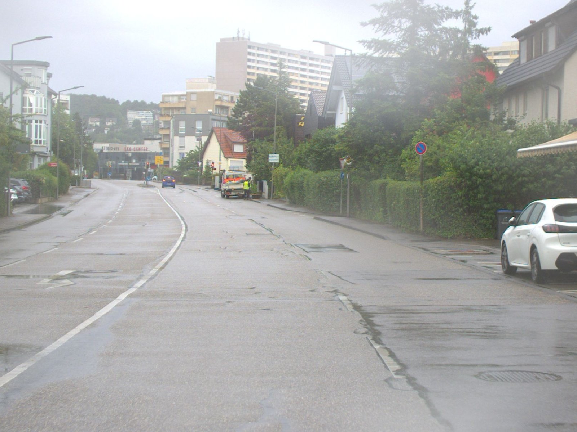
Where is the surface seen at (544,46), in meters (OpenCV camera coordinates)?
(10.34, -6.81, 50.00)

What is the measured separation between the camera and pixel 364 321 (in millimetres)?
15021

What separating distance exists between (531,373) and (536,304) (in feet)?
22.3

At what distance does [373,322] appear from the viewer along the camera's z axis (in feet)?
48.6

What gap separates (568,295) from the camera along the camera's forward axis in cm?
1827

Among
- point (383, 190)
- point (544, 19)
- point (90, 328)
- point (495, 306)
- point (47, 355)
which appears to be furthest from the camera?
point (383, 190)

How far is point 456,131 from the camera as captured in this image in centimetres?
4671

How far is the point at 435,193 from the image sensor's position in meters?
40.2

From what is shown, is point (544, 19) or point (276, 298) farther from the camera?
point (544, 19)

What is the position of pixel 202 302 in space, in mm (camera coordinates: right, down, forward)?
(-1201, 1210, 17288)

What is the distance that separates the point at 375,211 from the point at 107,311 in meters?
42.6

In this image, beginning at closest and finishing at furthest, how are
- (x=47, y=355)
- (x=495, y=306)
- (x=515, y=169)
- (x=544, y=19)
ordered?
1. (x=47, y=355)
2. (x=495, y=306)
3. (x=515, y=169)
4. (x=544, y=19)

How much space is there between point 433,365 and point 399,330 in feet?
8.95

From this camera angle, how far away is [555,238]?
67.9 feet

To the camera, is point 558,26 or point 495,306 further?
point 558,26

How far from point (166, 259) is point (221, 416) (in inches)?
744

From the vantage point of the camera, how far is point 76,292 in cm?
1872

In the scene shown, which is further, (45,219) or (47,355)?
(45,219)

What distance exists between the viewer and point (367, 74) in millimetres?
60392

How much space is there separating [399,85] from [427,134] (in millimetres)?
10382

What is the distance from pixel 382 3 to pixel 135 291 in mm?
42175

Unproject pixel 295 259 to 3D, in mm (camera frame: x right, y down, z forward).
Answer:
(166, 954, 27537)

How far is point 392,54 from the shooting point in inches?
2262
